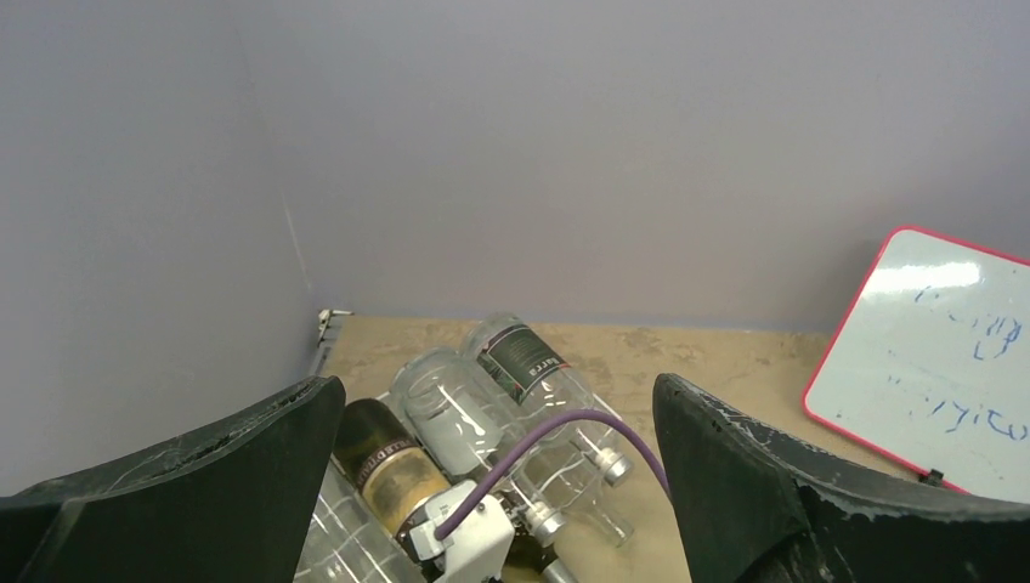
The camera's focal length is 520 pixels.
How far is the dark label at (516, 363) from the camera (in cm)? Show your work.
Physical size ≈ 6.8 cm
Endpoints: (498, 382), (540, 340)
Size in pixels = √((540 - 498)² + (382 - 340)²) = 59 px
Distance from the camera = focal length × physical size / size in pixels = 520 × 6.8 / 59 = 59.9 cm
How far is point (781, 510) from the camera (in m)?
0.077
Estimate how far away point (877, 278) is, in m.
0.722
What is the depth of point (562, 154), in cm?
70.6
